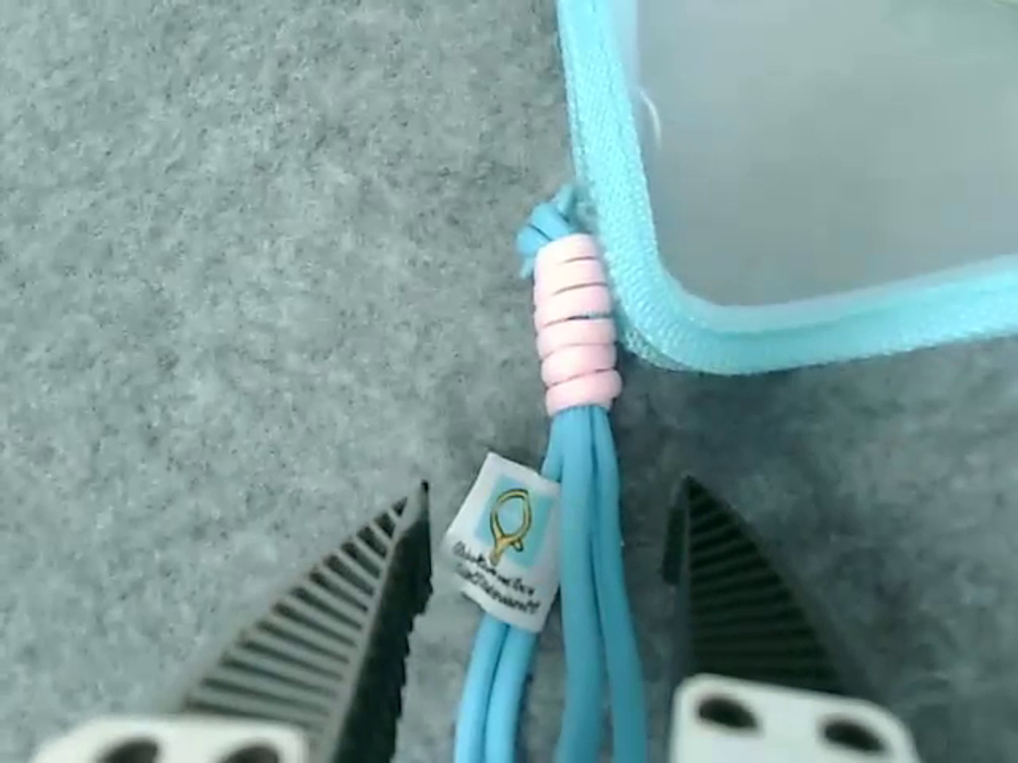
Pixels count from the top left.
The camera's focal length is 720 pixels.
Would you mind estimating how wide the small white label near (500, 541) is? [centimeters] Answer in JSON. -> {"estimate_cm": 2.2}
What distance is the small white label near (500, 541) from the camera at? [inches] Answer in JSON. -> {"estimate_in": 5.4}
